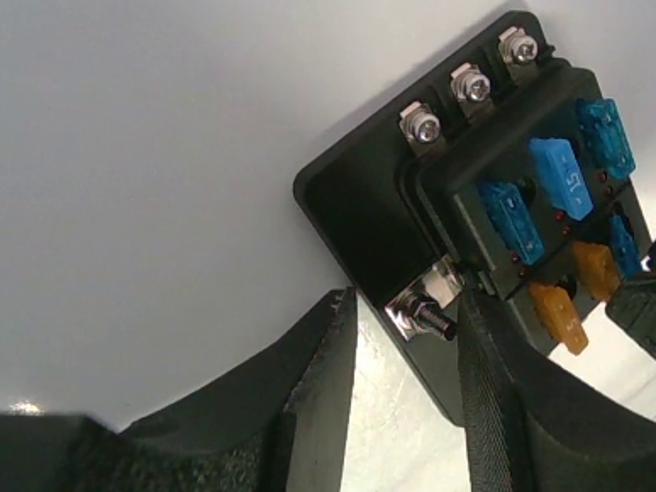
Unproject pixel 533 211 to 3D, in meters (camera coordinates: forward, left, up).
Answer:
(0.143, -0.045, 0.008)

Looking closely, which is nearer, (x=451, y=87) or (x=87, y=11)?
(x=87, y=11)

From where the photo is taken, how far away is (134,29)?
0.12 meters

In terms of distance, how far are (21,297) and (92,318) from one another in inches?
0.51

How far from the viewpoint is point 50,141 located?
0.12m

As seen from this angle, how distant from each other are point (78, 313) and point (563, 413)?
93 millimetres

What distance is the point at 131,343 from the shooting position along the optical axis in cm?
13.8

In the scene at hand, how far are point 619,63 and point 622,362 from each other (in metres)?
0.10

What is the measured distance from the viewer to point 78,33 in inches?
4.61

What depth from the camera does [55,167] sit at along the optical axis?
122 mm

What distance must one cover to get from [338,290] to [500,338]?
4.6cm

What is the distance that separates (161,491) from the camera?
0.05 meters

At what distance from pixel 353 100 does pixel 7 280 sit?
7.4cm

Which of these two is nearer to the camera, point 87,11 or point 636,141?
point 87,11

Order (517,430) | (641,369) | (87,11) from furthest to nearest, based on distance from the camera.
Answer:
(641,369), (87,11), (517,430)

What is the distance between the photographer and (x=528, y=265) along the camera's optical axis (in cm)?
14.6

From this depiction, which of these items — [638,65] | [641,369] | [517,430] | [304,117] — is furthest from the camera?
[641,369]

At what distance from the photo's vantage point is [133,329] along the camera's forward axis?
13.7cm

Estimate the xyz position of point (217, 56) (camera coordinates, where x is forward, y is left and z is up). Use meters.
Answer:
(0.128, 0.021, 0.036)

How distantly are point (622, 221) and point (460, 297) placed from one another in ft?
0.15

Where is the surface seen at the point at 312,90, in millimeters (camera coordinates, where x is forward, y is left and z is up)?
(137, 3, 32)

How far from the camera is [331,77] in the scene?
138 millimetres

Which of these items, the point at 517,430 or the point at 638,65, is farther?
the point at 638,65
